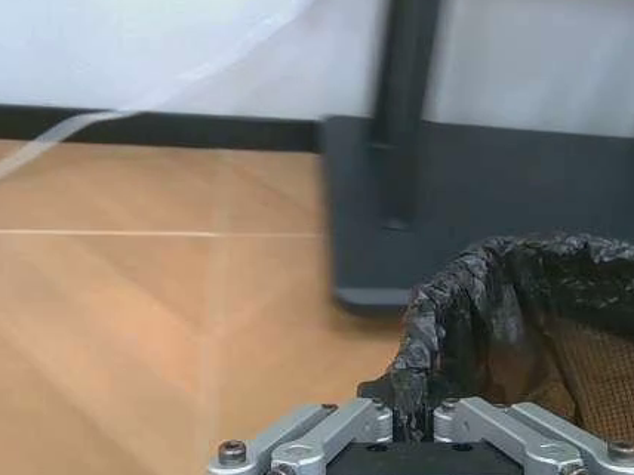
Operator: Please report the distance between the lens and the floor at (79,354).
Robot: The floor at (79,354) is at a depth of 66.7cm.
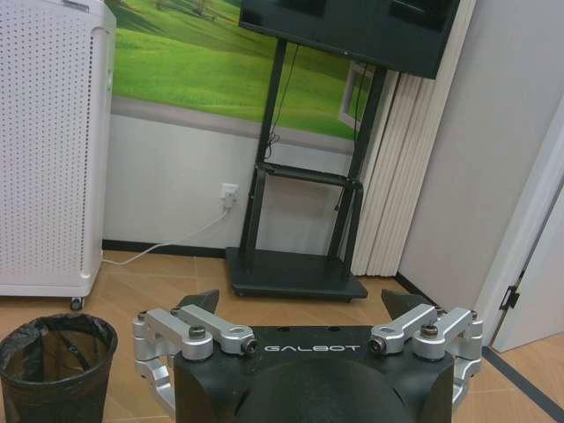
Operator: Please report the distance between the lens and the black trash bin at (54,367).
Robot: The black trash bin at (54,367) is at a depth of 86.5cm.
